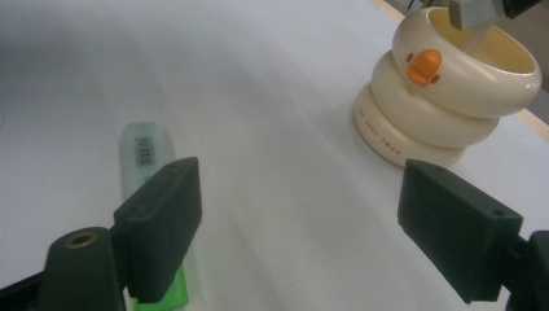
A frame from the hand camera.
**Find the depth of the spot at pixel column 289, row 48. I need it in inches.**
12 in

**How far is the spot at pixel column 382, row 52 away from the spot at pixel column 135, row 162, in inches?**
13 in

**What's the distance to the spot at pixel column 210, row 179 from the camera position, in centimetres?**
19 cm

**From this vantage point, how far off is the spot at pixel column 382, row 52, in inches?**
14 in

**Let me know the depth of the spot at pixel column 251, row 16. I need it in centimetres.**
34 cm

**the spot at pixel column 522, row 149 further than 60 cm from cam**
No

